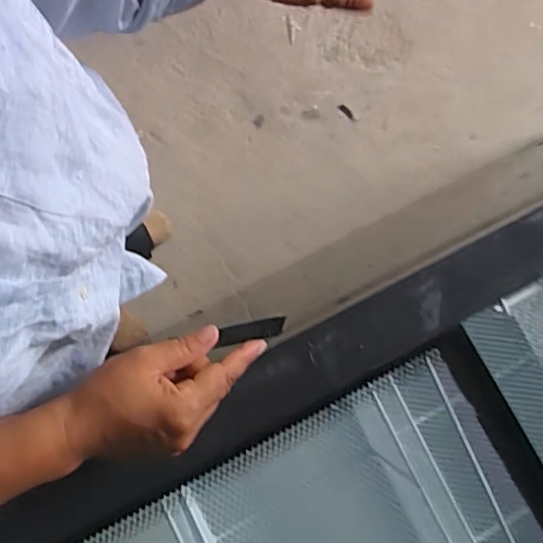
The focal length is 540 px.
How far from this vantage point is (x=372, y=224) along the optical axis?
134.4 centimetres

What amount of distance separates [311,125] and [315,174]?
5.10 inches

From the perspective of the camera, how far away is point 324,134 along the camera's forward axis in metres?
1.36

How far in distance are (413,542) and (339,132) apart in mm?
863

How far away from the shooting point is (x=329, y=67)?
1.36 metres

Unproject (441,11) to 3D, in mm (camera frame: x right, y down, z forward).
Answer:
(450, -701, 1440)

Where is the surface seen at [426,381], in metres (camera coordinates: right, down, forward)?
(0.229, 0.160, 0.927)

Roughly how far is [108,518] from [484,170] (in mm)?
1211

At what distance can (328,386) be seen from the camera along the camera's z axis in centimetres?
50.5

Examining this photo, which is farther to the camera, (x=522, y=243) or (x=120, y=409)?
(x=522, y=243)

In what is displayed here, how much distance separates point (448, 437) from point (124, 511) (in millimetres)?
605

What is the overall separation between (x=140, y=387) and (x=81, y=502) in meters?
0.15

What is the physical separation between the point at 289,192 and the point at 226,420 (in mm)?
927

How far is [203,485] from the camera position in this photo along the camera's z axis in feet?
4.12

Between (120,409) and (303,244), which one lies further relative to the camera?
(303,244)

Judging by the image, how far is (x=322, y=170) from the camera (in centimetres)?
135.8

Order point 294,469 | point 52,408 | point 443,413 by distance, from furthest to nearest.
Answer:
point 294,469, point 443,413, point 52,408

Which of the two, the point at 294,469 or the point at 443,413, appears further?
the point at 294,469

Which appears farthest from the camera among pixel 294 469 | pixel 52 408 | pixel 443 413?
pixel 294 469

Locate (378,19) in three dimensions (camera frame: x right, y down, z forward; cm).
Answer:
(28.0, -66.5, 139.1)

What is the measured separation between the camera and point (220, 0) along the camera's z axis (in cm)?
125.6

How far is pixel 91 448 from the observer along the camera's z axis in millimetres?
397

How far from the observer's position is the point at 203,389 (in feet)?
1.31
